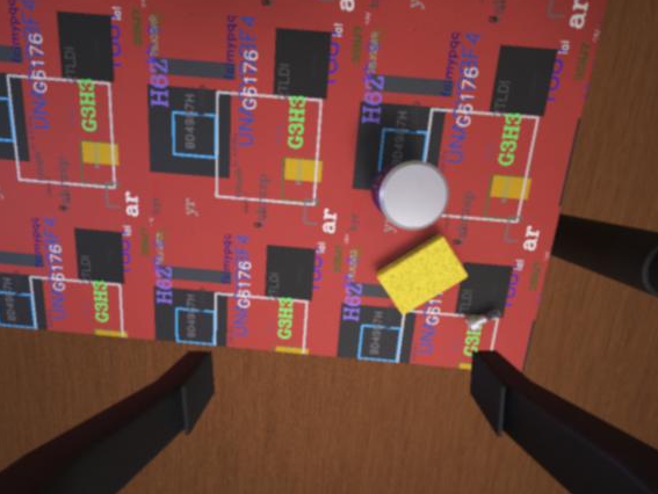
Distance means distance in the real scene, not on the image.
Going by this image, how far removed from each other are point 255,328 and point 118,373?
1216 mm

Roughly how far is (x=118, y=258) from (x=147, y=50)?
29.5 centimetres

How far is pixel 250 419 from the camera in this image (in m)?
1.376

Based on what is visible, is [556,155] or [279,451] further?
[279,451]

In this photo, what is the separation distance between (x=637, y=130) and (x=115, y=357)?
2.130 meters

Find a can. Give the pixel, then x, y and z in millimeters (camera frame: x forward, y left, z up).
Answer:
(411,194), at (331, -87, 56)

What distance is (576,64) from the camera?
39.2 centimetres

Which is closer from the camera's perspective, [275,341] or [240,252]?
[240,252]

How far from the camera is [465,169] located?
1.405 ft

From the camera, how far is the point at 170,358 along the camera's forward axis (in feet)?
4.346

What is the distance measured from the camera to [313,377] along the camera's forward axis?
131.7 centimetres

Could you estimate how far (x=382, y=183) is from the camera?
1.094ft

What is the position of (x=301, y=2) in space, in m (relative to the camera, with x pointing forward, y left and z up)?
(0.389, 0.035, 0.310)

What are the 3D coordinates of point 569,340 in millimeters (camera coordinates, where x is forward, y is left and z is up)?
(1233, -933, -361)

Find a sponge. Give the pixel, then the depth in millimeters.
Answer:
(421,273), 437 millimeters

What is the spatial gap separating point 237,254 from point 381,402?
1.126 meters

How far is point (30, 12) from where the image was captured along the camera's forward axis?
405 mm

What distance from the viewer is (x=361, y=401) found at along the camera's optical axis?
133.4 cm

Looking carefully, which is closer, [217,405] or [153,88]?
[153,88]

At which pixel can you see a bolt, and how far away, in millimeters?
[481, 319], 460 millimeters
